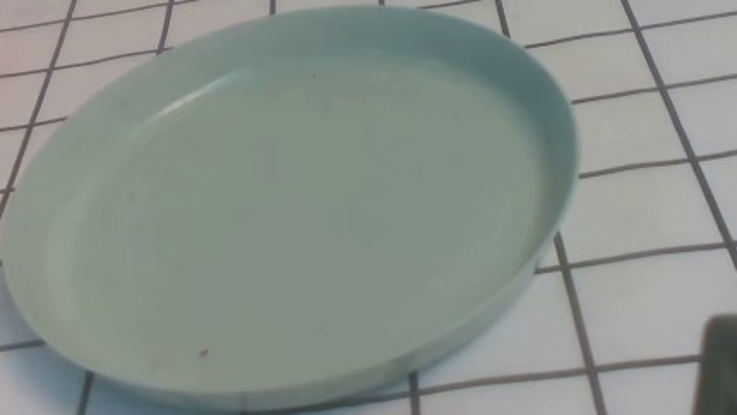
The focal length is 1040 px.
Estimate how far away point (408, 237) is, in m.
0.349
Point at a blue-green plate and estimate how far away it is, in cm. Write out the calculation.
Pixel: (287, 199)
Edge pixels: (8, 281), (576, 139)
Span in the image = sqrt((576 - 8)^2 + (281 - 139)^2) = 585 px
Real span: about 19.6 cm
Depth = focal length * real span / span in the image = 1040 * 19.6 / 585 = 34.8 cm
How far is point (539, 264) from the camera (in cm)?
33.8
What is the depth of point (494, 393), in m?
0.301
